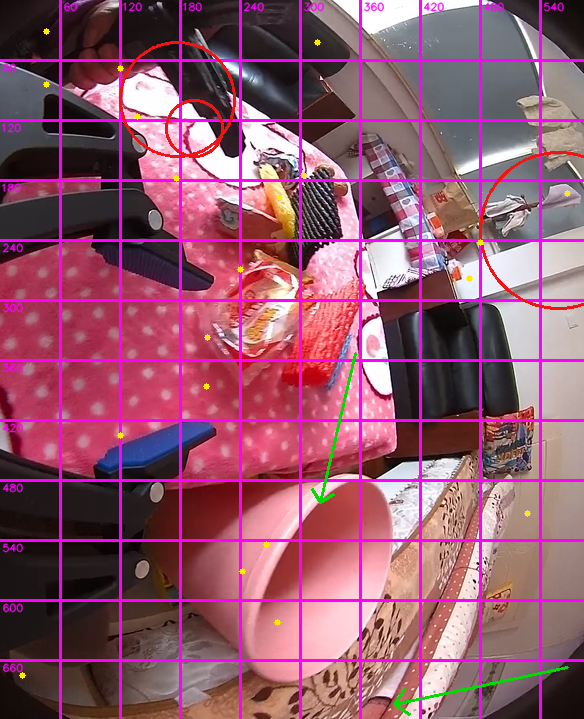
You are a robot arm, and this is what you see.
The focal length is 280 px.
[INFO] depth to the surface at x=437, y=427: 114.3 centimetres
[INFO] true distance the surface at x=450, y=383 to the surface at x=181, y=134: 161.4 centimetres
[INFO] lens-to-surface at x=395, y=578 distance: 32.5 centimetres
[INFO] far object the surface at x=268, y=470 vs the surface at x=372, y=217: the surface at x=372, y=217
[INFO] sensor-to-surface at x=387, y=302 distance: 142.0 centimetres
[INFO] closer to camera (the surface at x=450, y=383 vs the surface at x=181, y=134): the surface at x=181, y=134
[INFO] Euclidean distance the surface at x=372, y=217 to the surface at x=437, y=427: 175.8 centimetres
